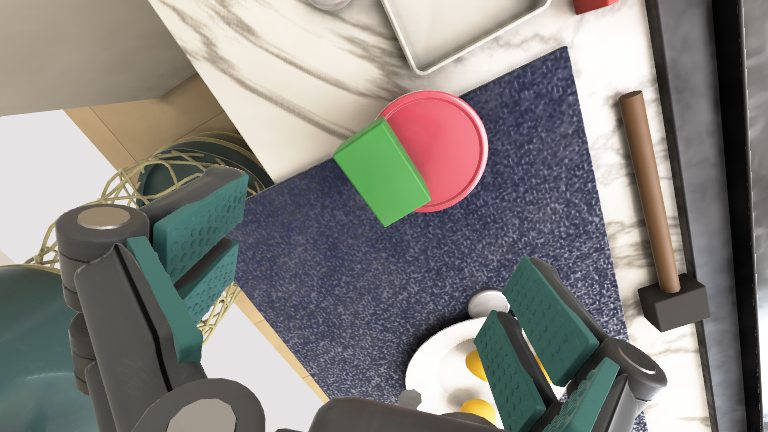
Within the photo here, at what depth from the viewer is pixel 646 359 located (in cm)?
8.7

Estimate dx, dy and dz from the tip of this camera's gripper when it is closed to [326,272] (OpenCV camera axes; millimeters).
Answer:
(-65, 46, 244)

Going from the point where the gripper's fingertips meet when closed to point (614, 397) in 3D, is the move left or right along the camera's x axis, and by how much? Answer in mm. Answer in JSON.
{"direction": "right", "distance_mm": 56}

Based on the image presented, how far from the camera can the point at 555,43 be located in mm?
285

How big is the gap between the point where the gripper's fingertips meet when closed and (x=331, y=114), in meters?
0.221

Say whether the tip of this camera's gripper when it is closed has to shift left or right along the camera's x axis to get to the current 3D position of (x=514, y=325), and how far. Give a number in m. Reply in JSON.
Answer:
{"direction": "right", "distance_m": 0.059}

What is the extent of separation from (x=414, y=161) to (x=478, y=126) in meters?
0.059

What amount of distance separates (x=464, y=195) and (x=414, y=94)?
0.097 meters

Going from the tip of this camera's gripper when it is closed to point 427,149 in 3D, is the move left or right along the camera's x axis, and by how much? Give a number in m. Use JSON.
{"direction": "right", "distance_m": 0.041}

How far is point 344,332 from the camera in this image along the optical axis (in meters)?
0.417

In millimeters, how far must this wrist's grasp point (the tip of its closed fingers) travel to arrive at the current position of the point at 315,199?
220

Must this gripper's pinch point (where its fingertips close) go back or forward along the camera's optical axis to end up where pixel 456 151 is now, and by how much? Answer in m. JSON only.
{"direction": "forward", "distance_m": 0.133}

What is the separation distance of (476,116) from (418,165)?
0.199 feet

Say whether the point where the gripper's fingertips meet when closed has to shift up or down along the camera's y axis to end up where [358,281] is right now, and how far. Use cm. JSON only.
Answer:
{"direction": "down", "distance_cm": 5.8}

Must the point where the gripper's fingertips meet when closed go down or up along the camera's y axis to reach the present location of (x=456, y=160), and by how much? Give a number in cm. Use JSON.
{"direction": "up", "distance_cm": 6.9}

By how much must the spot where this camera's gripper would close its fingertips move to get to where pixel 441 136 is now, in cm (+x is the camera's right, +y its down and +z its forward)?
(5.2, -8.8, 12.9)

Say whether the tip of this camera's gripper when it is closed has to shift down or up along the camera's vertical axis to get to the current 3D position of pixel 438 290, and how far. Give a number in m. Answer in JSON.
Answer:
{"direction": "down", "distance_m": 0.069}

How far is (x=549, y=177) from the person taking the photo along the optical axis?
1.069 ft

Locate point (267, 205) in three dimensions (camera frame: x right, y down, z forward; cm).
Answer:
(-12.6, -1.1, 34.3)

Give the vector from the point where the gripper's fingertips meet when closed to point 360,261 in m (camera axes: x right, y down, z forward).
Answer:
(-0.024, 0.032, 0.237)
